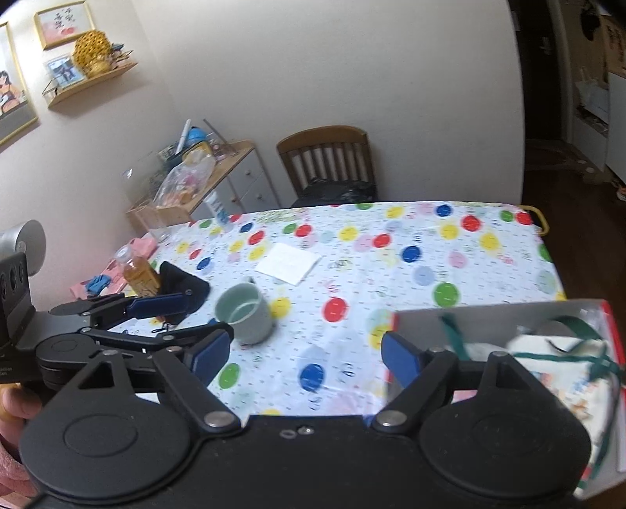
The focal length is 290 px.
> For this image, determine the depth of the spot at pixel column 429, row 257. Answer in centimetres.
Close to 50.2 centimetres.
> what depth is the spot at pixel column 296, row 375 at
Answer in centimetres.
That's 41.4 centimetres.
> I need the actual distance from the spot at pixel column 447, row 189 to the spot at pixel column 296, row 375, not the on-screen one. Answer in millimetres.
I'd say 1210 millimetres.
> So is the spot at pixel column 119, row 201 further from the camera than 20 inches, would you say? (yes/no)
Yes
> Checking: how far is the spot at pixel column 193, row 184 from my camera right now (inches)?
About 40.9 inches from the camera.
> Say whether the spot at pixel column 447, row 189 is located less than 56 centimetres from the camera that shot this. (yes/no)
No
